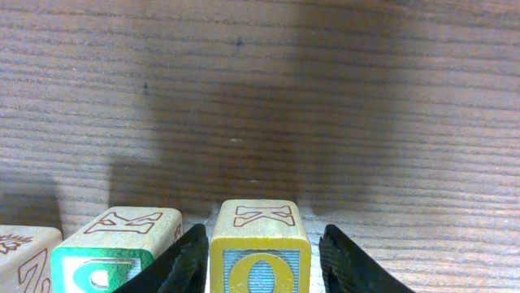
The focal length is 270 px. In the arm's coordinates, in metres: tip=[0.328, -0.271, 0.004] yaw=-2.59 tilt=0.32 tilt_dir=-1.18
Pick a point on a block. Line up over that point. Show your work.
Block: pixel (261, 245)
Going straight down, the gripper lands at: (259, 240)
Error right in the image: about 0.000 m
Error up in the image: about 0.007 m
Image right, in the arm's axes = (cos(yaw), sin(yaw)) = (cos(-2.59), sin(-2.59)) = (-0.852, -0.524)
Image up, in the arm's axes = (-sin(yaw), cos(yaw)) = (0.524, -0.852)
Move = error right * image right + error up * image up = 0.000 * (-0.852, -0.524) + 0.007 * (0.524, -0.852) = (0.004, -0.006) m
New position = tip + move = (0.328, -0.271) + (0.004, -0.006) = (0.332, -0.277) m
Length of the move = sqrt(0.004^2 + (-0.006)^2) = 0.007 m
Lined up before the move (within 0.02 m)? 0.007 < 0.02, so yes
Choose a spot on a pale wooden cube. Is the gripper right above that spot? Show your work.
Pale wooden cube: pixel (28, 242)
Going straight down, the gripper lands at: (259, 240)
Error right in the image: about -0.081 m
Error up in the image: about 0.000 m
Image right, in the arm's axes = (cos(yaw), sin(yaw)) = (cos(-2.59), sin(-2.59)) = (-0.852, -0.524)
Image up, in the arm's axes = (-sin(yaw), cos(yaw)) = (0.524, -0.852)
Move = error right * image right + error up * image up = -0.081 * (-0.852, -0.524) + 0.000 * (0.524, -0.852) = (0.069, 0.042) m
New position = tip + move = (0.328, -0.271) + (0.069, 0.042) = (0.397, -0.229) m
Length of the move = sqrt(0.069^2 + 0.042^2) = 0.081 m
Lined up (within 0.02 m)? 0.081 >= 0.02, so no
